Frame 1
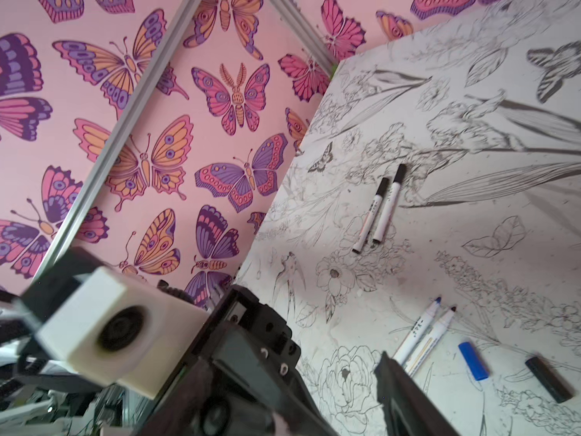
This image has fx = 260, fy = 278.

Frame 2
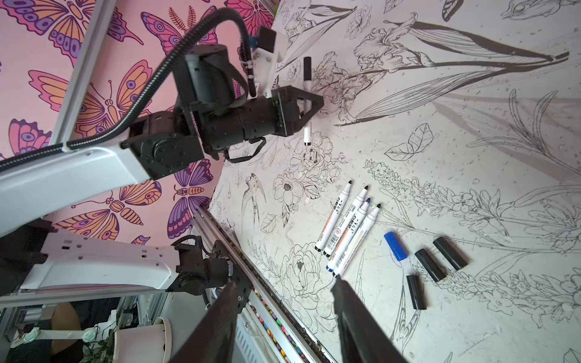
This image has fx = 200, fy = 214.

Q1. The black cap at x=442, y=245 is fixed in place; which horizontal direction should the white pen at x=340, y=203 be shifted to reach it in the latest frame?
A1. right

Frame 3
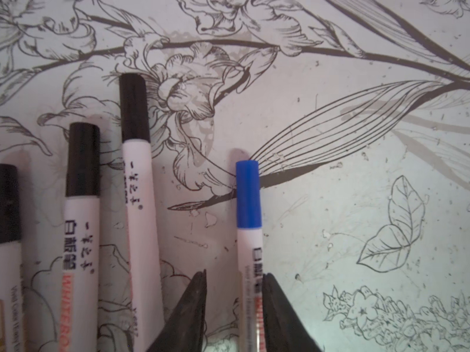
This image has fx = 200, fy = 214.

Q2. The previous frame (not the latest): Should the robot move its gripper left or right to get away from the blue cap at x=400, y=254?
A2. left

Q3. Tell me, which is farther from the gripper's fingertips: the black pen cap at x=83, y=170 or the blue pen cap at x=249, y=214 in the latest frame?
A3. black pen cap

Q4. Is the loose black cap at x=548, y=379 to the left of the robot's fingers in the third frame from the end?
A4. no

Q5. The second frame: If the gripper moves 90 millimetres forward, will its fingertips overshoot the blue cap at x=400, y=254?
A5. no

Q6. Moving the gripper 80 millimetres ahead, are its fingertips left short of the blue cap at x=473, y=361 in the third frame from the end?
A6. yes

